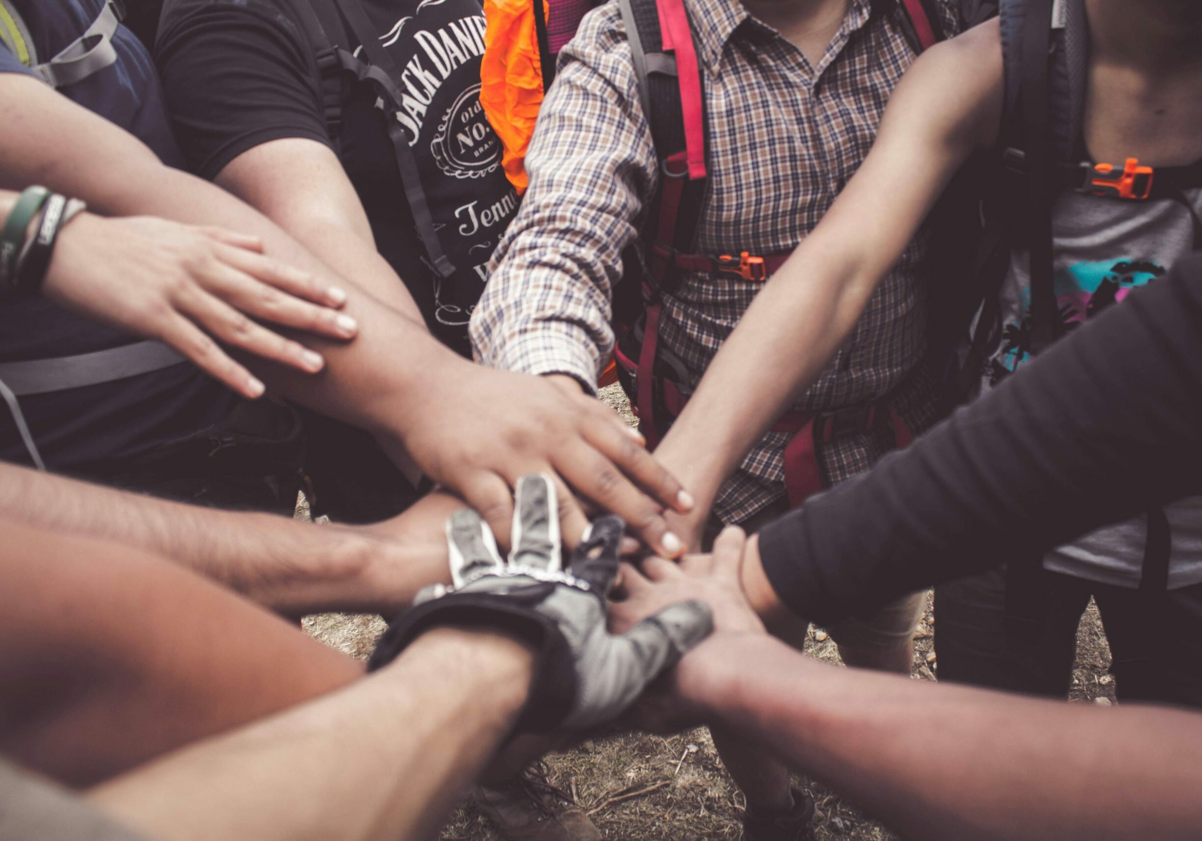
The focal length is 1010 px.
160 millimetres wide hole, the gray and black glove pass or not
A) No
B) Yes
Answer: B
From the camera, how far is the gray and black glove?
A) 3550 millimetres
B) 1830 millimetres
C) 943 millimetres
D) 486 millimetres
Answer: D
